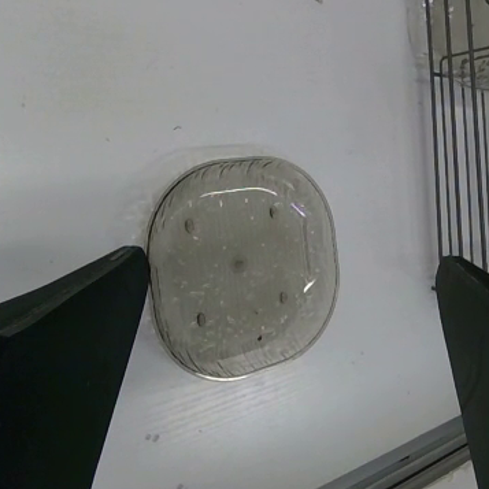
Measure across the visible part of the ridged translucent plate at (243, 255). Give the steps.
Actual span ~ 14.6 cm
Edge pixels: (233, 161), (253, 371)
Span in the image = sqrt((253 - 233)**2 + (371 - 161)**2) = 211 px
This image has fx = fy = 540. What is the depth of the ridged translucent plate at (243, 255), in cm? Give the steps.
Distance from the camera = focal length * actual span / span in the image = 540 * 14.6 / 211 = 37.4 cm
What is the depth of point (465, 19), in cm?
46.5
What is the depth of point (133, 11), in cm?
33.2
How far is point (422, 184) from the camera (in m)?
0.483
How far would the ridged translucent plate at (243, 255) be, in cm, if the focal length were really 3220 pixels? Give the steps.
Distance from the camera = focal length * actual span / span in the image = 3220 * 14.6 / 211 = 222.8 cm
